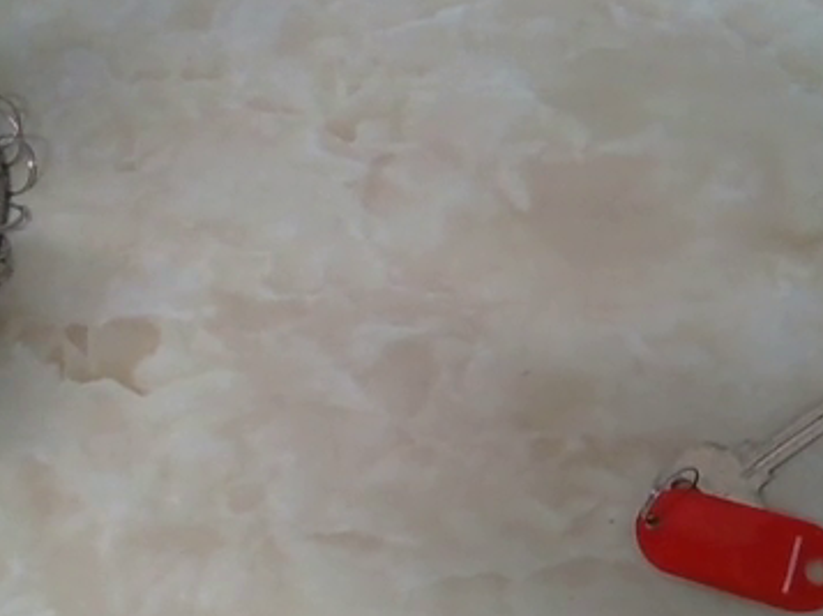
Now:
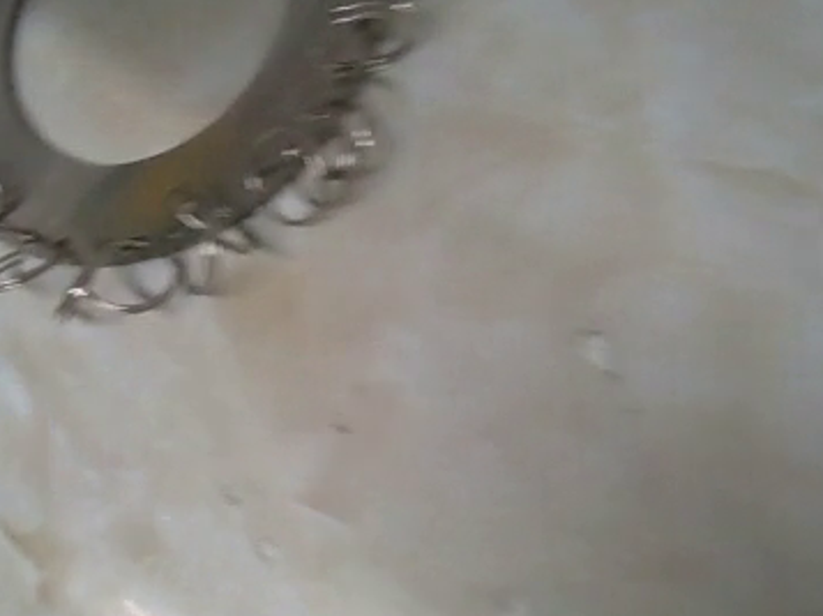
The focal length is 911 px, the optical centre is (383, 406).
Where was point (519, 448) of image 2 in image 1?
out of view
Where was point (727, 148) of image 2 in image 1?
[322, 521]
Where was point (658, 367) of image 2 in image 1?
out of view
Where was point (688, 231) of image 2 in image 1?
[306, 587]
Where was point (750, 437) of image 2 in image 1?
out of view
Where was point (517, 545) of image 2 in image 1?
out of view
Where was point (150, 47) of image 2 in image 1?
out of view
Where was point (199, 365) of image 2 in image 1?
out of view
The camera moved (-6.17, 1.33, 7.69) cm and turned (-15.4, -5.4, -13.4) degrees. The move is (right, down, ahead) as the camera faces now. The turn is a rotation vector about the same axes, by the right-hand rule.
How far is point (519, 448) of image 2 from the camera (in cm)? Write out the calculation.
In image 1: out of view, so can't triangulate
Estimated depth ≈ 18.4 cm
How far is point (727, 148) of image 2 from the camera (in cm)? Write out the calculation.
In image 1: (322, 521)
Lens distortion: small
With the camera's turn undone = (322, 521) rotated by (15.4, 5.4, 13.4) degrees = (411, 269)
Parallax in x = 411 − 727 = -316 px
Pixels from centre = 411 − 383 = 28 px
Depth = (focal length × move right − pixels from centre × move ahead) ÷ parallax = (911 × (-6.17) − 28 × 7.69) ÷ (-316) = (-5620.87 − 215.32) ÷ (-316) = -5836.19 ÷ (-316) = 18.5 cm
